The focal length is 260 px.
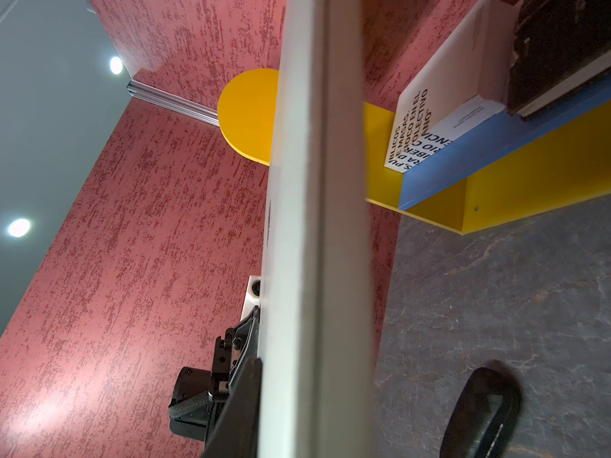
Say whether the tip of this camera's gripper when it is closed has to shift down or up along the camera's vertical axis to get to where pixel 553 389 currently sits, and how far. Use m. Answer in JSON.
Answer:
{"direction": "down", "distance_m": 0.126}

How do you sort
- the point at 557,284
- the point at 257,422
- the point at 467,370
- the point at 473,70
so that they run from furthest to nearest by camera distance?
the point at 467,370 > the point at 557,284 > the point at 473,70 > the point at 257,422

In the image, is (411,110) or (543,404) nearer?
(543,404)

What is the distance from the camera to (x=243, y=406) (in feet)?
0.226

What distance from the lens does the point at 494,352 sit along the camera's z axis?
41.8 cm

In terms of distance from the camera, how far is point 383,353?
0.688m

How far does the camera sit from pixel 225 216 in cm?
76.5

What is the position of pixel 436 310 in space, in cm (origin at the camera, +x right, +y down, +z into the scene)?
(26.1, 15.4, 55.9)

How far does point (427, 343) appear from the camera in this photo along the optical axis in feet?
1.818

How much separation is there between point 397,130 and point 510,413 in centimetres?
43.1

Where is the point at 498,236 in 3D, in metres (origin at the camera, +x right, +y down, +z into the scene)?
(0.320, 0.011, 0.471)

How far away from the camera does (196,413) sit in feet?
1.022

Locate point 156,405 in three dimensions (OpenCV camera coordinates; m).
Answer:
(-0.380, 0.419, 0.618)

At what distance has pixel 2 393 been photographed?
1.787ft

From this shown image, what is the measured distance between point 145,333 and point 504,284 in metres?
0.783

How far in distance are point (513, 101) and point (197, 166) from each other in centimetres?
74.7

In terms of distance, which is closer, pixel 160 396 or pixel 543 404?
pixel 543 404

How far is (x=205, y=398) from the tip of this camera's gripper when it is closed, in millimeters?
281

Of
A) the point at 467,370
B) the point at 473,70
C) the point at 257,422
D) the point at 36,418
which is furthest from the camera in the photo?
the point at 36,418

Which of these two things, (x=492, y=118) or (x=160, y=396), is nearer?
(x=492, y=118)

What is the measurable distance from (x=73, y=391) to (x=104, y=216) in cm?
42.2

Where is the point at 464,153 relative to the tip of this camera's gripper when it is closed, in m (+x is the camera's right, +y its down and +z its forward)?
(0.227, -0.147, 0.284)

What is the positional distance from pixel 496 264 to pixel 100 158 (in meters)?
1.006

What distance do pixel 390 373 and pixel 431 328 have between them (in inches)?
6.44

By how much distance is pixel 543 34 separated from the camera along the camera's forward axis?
11.11 inches

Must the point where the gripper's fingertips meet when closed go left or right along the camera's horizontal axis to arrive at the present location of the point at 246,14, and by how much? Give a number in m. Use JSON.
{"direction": "left", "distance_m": 0.111}

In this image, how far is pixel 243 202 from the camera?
0.787 meters
